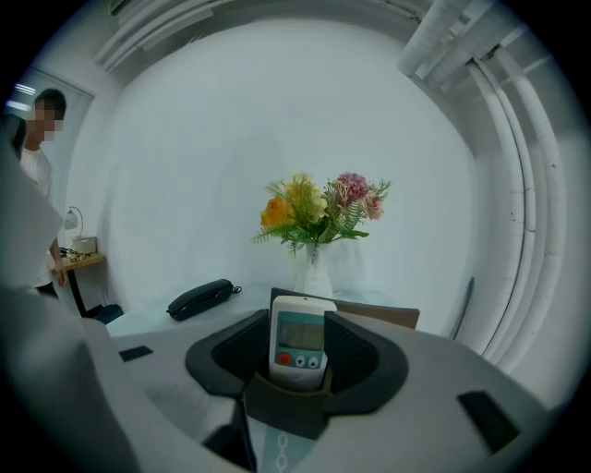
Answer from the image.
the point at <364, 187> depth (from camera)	22.9 cm
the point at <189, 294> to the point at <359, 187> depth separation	5.9 cm
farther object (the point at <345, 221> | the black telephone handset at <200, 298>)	the black telephone handset at <200, 298>
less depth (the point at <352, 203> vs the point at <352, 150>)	the point at <352, 203>
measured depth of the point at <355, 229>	26.1 cm
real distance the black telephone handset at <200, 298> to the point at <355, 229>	39.8 cm
